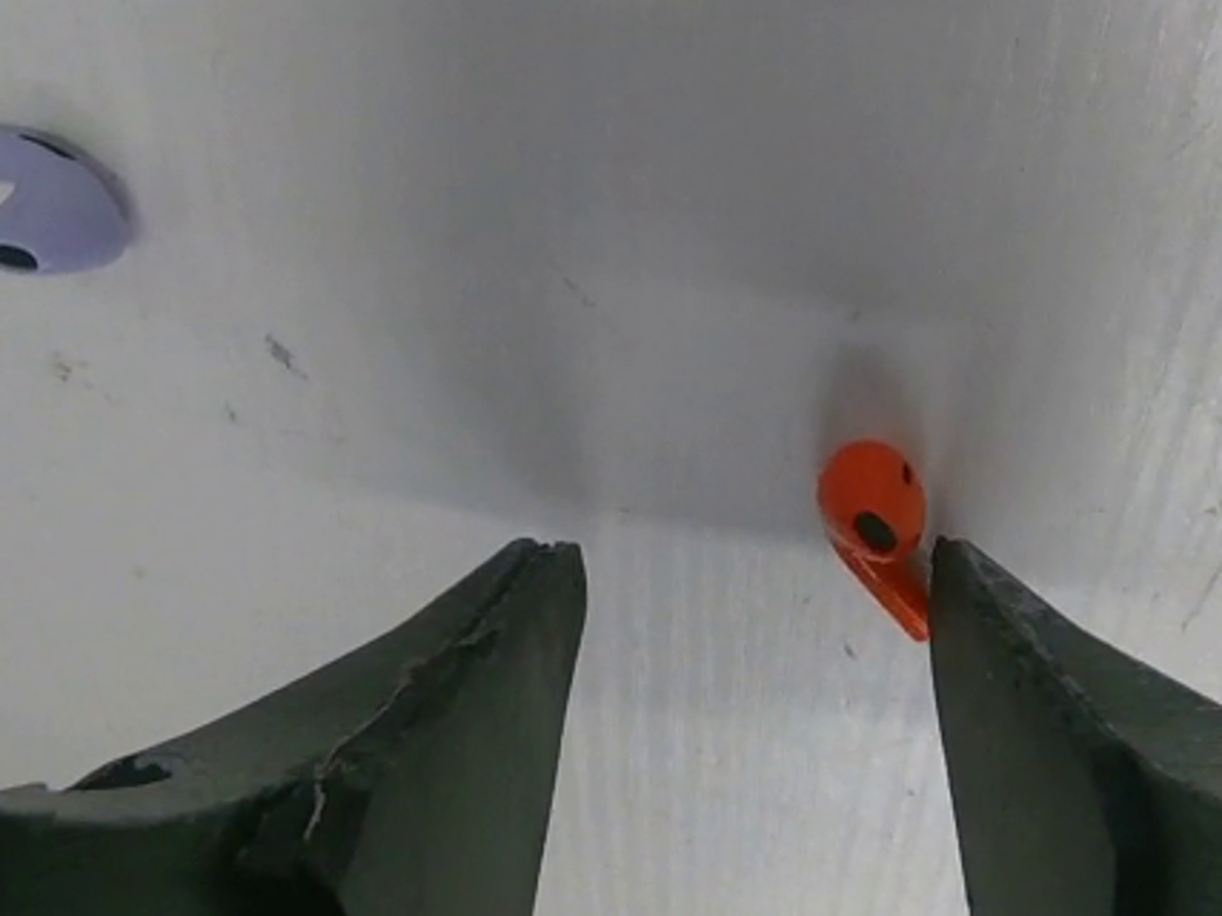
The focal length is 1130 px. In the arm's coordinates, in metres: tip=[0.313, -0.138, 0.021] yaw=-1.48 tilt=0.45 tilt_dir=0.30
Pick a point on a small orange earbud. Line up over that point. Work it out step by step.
Small orange earbud: pixel (874, 502)
Going straight down, the gripper lands at: (751, 537)
Offset right in the image ≈ 0.016 m
Offset up in the image ≈ 0.011 m
Image right, in the arm's axes = (cos(yaw), sin(yaw)) = (cos(-1.48), sin(-1.48)) = (0.091, -0.996)
Image up, in the arm's axes = (-sin(yaw), cos(yaw)) = (0.996, 0.091)
Move = offset right × image right + offset up × image up = 0.016 × (0.091, -0.996) + 0.011 × (0.996, 0.091) = (0.012, -0.015) m
New position = tip + move = (0.313, -0.138) + (0.012, -0.015) = (0.325, -0.153) m
Distance to move = √(0.012² + (-0.015)²) = 0.019 m
Lined up before the move (within 0.02 m)? 0.019 < 0.02, so yes
